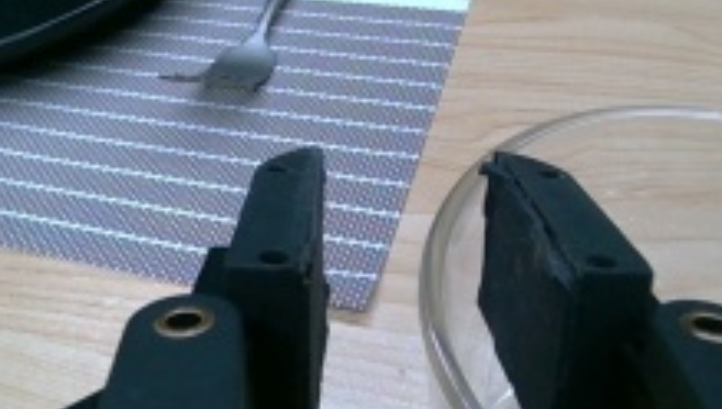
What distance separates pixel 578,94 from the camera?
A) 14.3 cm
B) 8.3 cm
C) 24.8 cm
C)
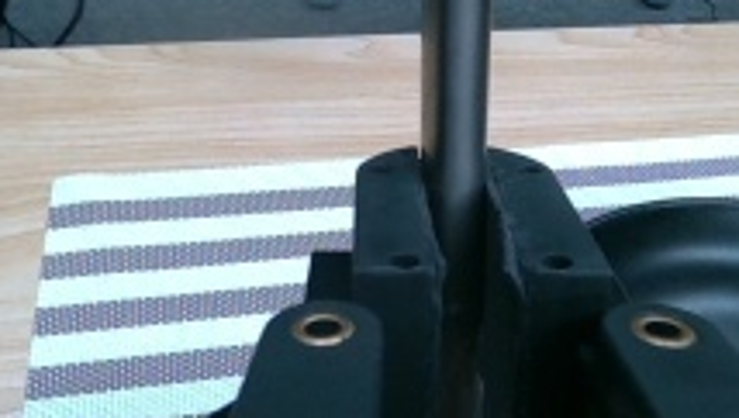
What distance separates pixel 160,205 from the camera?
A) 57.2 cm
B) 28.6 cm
B)
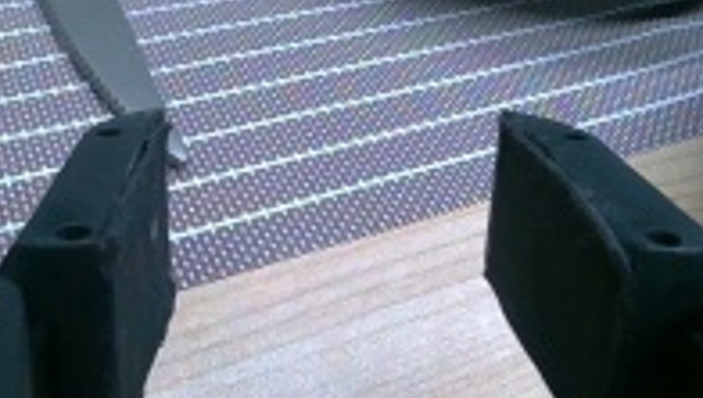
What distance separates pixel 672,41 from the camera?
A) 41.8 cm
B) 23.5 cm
B)
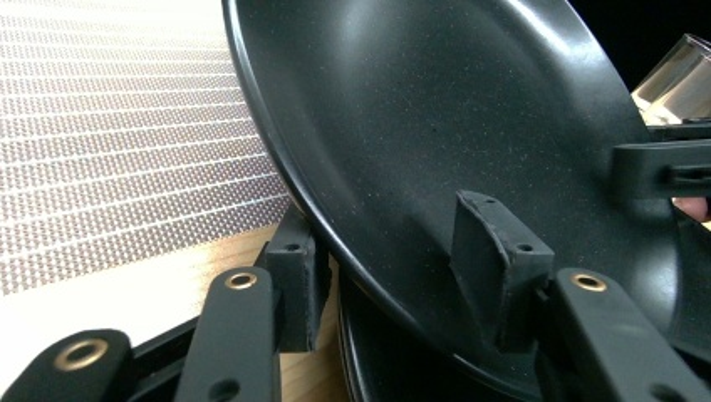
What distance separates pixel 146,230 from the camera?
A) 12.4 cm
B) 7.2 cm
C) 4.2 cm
A)
